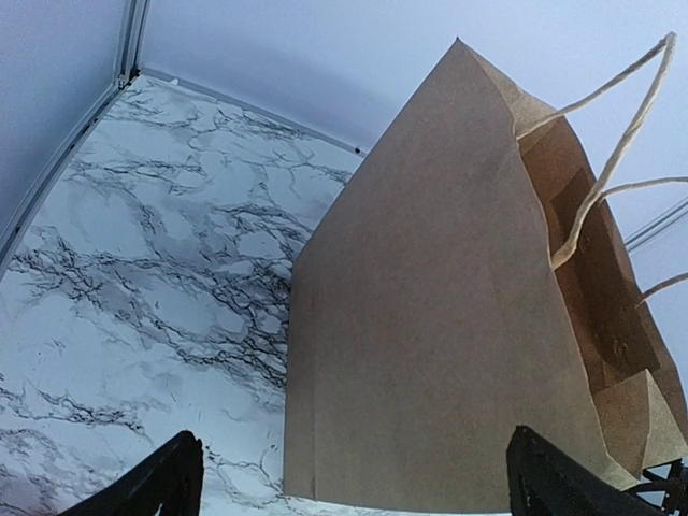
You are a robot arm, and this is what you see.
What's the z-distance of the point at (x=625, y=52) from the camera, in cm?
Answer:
Approximately 41.1 centimetres.
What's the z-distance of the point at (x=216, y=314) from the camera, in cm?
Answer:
Approximately 35.4 centimetres.
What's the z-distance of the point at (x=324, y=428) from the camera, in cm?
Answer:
Approximately 25.8 centimetres.
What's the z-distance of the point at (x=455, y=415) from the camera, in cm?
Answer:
Approximately 14.7 centimetres.
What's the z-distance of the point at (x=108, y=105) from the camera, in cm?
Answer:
Approximately 40.6 centimetres.
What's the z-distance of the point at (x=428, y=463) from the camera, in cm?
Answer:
Approximately 15.5 centimetres.
